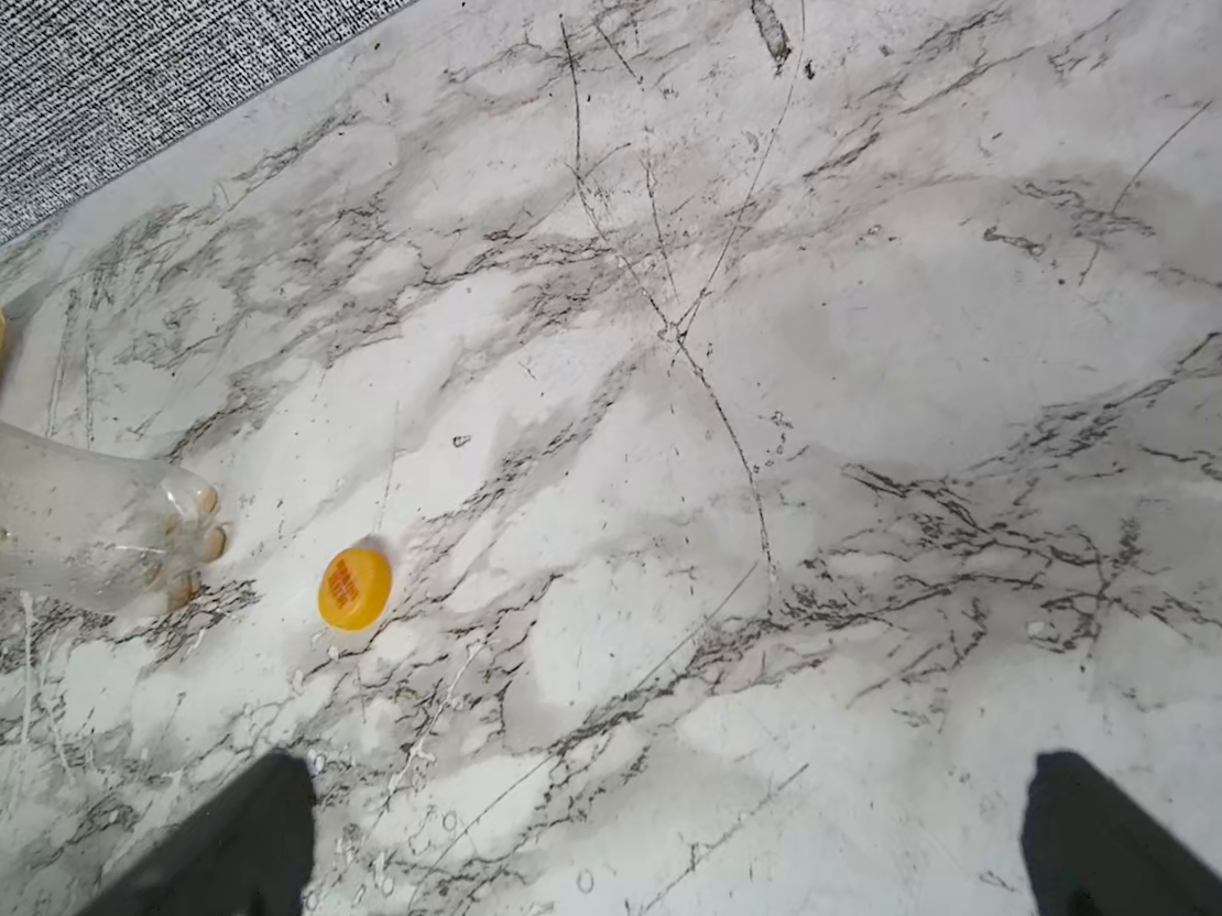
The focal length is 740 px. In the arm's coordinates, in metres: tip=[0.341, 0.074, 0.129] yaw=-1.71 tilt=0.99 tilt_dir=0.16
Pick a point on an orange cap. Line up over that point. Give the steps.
Orange cap: at (359, 576)
Going straight down, the gripper lands at: (871, 793)
Error right in the image ≈ -0.186 m
Error up in the image ≈ 0.068 m
Image right, in the arm's axes = (cos(yaw), sin(yaw)) = (cos(-1.71), sin(-1.71)) = (-0.139, -0.990)
Image up, in the arm's axes = (-sin(yaw), cos(yaw)) = (0.990, -0.139)
Move = error right · image right + error up · image up = -0.186 · (-0.139, -0.990) + 0.068 · (0.990, -0.139) = (0.093, 0.175) m
Target = tip + move = (0.341, 0.074) + (0.093, 0.175) = (0.434, 0.249) m
Length of the move = √(0.093² + 0.175²) = 0.198 m
Lined up before moving (within 0.02 m)? 0.198 ≥ 0.02, so no
